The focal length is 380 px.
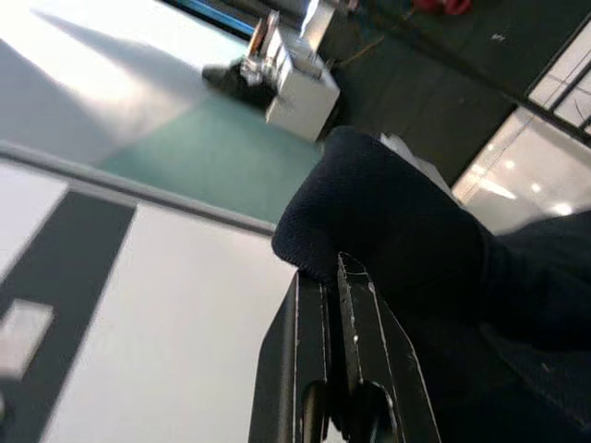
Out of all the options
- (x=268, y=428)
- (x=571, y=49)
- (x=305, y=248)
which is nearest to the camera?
(x=268, y=428)

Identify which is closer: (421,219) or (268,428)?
(268,428)

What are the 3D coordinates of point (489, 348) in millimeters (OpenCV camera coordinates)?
(60, 40, 116)

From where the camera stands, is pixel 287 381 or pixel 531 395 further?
pixel 531 395

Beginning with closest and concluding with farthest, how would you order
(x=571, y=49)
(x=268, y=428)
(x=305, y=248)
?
1. (x=268, y=428)
2. (x=305, y=248)
3. (x=571, y=49)

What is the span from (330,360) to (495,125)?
1.12 meters

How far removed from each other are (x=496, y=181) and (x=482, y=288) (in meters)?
1.00

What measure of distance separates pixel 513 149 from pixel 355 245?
103.2 centimetres

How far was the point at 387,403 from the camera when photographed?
0.06 m

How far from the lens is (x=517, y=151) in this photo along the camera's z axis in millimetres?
955

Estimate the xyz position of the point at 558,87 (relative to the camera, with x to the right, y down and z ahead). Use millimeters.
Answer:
(622, -314, 886)

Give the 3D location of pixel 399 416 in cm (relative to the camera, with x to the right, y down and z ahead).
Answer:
(1.6, 3.1, 5.8)

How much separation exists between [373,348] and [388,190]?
0.05 meters

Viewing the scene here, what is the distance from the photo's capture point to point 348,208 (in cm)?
10.2

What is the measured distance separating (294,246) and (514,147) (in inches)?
41.47

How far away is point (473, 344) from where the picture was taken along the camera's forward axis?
11.4 cm

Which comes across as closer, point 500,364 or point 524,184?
point 500,364

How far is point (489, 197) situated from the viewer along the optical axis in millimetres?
986

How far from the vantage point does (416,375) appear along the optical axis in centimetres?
6.5

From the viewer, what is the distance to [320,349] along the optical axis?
6.9cm

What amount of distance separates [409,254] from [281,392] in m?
0.07

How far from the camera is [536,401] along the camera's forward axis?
10.2 cm

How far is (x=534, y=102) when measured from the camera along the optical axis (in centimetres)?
78.5
